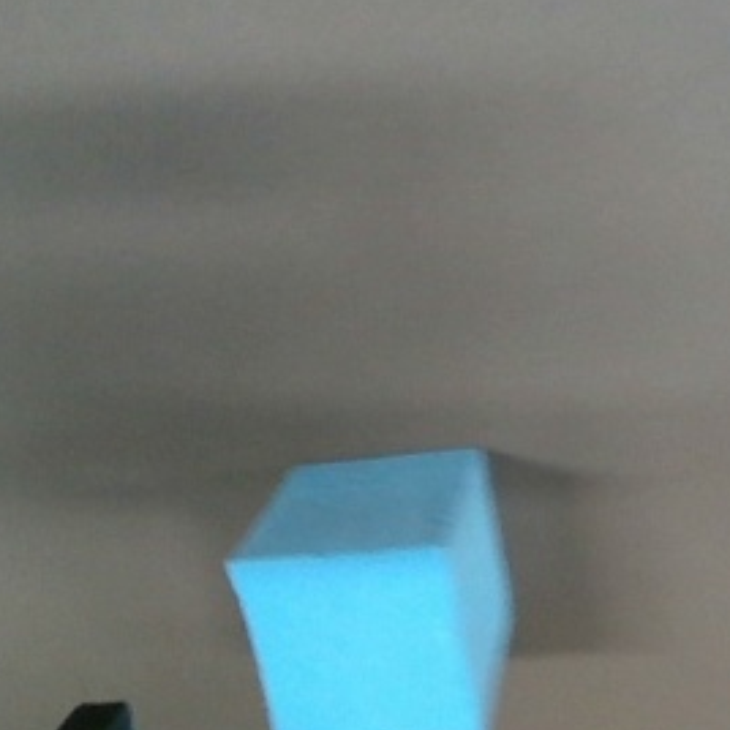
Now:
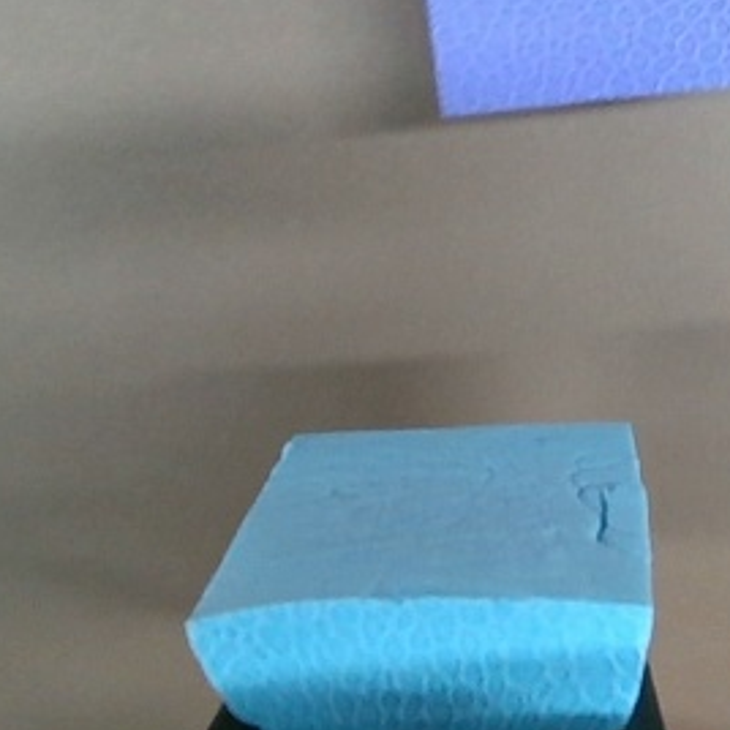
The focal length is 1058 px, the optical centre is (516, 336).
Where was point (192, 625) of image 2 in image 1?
moved
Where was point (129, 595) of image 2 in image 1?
out of view
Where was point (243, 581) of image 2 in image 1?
moved
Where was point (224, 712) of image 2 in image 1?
on the gripper
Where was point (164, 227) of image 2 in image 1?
out of view
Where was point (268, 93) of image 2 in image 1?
out of view
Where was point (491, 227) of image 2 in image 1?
out of view
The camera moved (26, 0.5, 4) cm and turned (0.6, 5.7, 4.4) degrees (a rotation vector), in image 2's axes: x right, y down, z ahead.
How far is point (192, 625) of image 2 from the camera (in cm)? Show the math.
Same point in image 1: it moved, so can't triangulate
Estimated depth ≈ 13.4 cm
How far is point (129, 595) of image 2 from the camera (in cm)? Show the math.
Same point in image 1: out of view, so can't triangulate
Estimated depth ≈ 28.7 cm
